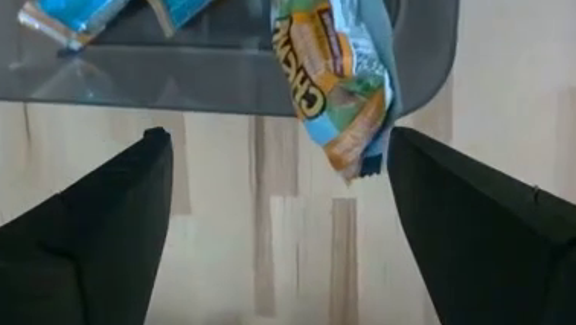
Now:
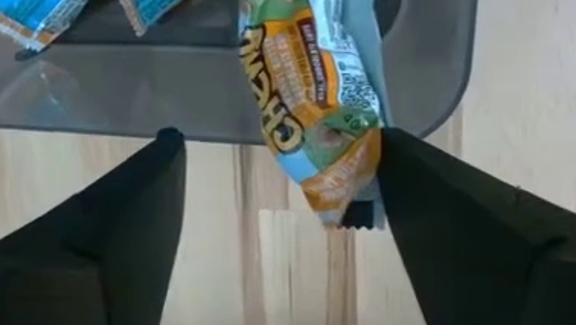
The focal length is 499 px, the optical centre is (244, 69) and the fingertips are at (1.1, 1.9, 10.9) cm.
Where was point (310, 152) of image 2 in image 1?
[331, 115]
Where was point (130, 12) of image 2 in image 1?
[161, 16]
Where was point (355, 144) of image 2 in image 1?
[367, 105]
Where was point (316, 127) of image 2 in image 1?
[334, 92]
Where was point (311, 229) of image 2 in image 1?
[318, 212]
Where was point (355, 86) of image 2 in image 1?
[367, 61]
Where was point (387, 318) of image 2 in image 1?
[385, 293]
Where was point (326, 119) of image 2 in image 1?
[342, 84]
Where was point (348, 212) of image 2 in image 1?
[363, 166]
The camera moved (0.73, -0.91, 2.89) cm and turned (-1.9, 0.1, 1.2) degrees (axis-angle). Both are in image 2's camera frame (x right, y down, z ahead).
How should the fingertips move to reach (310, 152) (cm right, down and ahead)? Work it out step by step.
In image 1: (331, 115)
Lens distortion: small
Corrected for the turn = (331, 115) rotated by (1.9, -0.1, -1.2) degrees = (331, 97)
Parallax in y = 97 - 152 = -55 px
Pixels from centre = 97 - 69 = 28 px
Depth = (focal length * move down - pixels from centre * move ahead) / parallax = (499 * (-0.91) - 28 * 2.89) / (-55) = (-454.09 - 80.92) / (-55) = -535.01 / (-55) = 9.7 cm
Right of the camera = (x - centre x) * depth / focal length = (310 - 244) * 9.7 / 499 = 1.3 cm
Down from the camera = (y - centre y) * depth / focal length = (152 - 69) * 9.7 / 499 = 1.6 cm
From the fingertips = (right, down, depth) - fingertips = (1.3, 1.6, 9.7) - (1.1, 1.9, 10.9) = (0.2, -0.3, -1.2) cm
Is that point where the fingertips would close? yes
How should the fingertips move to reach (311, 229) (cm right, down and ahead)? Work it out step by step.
In image 1: (318, 212)
Lens distortion: small
Corrected for the turn = (318, 212) rotated by (1.9, -0.1, -1.2) degrees = (319, 193)
Parallax in y = 193 - 229 = -36 px
Pixels from centre = 193 - 69 = 124 px
Depth = (focal length * move down - pixels from centre * move ahead) / parallax = (499 * (-0.91) - 124 * 2.89) / (-36) = (-454.09 - 358.36) / (-36) = -812.45 / (-36) = 22.6 cm
Right of the camera = (x - centre x) * depth / focal length = (311 - 244) * 22.6 / 499 = 3.0 cm
Down from the camera = (y - centre y) * depth / focal length = (229 - 69) * 22.6 / 499 = 7.2 cm
From the fingertips = (right, down, depth) - fingertips = (3.0, 7.2, 22.6) - (1.1, 1.9, 10.9) = (1.9, 5.3, 11.7) cm
Is that point where the fingertips would close? no
